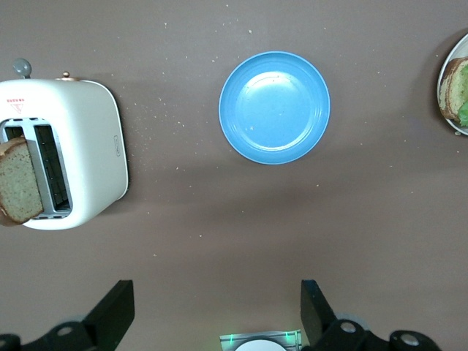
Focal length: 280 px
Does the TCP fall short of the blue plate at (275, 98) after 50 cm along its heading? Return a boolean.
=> False
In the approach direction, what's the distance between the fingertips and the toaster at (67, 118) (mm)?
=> ~236 mm.
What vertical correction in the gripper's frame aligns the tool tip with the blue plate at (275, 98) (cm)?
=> 17.7 cm up.
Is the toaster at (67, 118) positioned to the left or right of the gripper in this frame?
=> Left.
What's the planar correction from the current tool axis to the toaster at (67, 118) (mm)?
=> 224 mm to the left, 125 mm up.
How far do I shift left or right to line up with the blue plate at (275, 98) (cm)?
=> 8.1 cm to the right.
